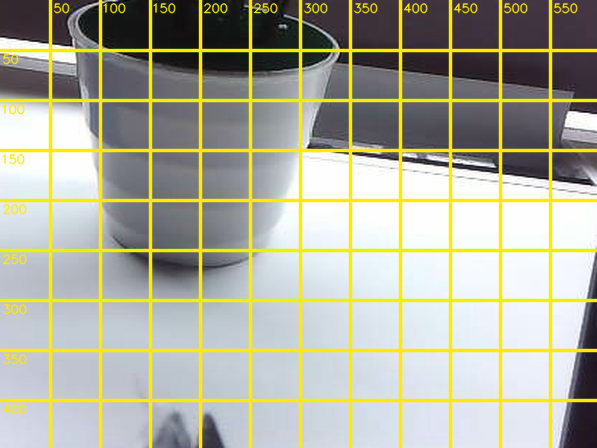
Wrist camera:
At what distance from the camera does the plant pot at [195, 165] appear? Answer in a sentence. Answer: It's about 35.1 centimeters away.
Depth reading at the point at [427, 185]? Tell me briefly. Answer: Roughly 55.0 centimeters.
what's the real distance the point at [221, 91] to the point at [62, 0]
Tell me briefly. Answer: ~40.2 centimeters
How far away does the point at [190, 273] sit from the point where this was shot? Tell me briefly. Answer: Roughly 40.0 centimeters from the viewpoint.
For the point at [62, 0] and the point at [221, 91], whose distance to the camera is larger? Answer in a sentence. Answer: The point at [62, 0] sits farther back.
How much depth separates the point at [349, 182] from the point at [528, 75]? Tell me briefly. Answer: 14.0 centimeters farther.
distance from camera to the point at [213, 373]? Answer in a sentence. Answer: The camera is 33.3 centimeters from the point at [213, 373].
